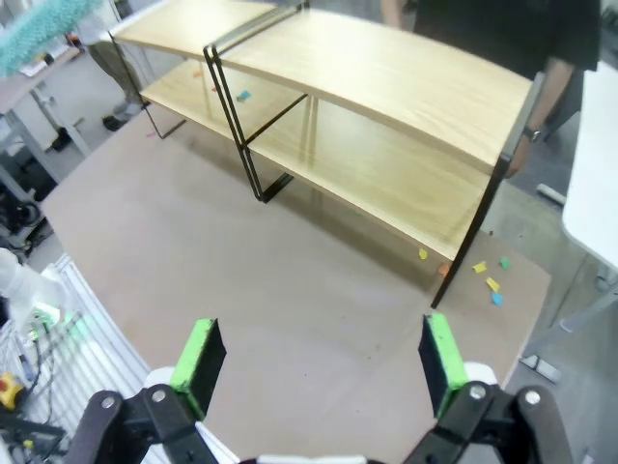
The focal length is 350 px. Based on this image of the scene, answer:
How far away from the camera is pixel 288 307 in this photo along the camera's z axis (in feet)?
1.964

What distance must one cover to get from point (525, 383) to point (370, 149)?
1266 mm

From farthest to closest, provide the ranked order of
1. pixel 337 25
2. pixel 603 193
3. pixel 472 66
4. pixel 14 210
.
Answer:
pixel 14 210
pixel 603 193
pixel 337 25
pixel 472 66

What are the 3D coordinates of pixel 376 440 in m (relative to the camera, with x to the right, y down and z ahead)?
(0.101, 0.308, 0.464)

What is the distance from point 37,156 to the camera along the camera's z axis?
1.757 meters

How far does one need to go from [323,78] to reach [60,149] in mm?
3077

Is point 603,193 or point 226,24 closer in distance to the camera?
point 226,24

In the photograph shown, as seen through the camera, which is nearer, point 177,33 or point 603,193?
point 177,33

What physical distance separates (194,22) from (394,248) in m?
0.573

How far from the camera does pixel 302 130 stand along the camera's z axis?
603 millimetres

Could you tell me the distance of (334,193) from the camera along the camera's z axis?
52.0cm

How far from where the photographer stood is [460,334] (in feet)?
1.747

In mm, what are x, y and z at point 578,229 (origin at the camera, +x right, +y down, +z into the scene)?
(594, -20, 606)

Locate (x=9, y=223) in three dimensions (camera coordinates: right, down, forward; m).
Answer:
(-2.032, -0.100, 1.715)

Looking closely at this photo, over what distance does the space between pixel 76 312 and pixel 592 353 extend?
79.55 inches

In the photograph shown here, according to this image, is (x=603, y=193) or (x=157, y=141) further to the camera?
(x=157, y=141)

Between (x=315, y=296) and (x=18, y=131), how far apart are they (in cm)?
223.7

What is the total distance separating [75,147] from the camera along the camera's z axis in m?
2.438

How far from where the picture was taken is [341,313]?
1.911 ft

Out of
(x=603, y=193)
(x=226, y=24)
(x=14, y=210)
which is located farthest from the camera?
(x=14, y=210)

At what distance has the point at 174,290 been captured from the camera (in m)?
0.640

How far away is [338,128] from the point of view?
597 mm

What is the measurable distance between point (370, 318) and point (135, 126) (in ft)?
2.923
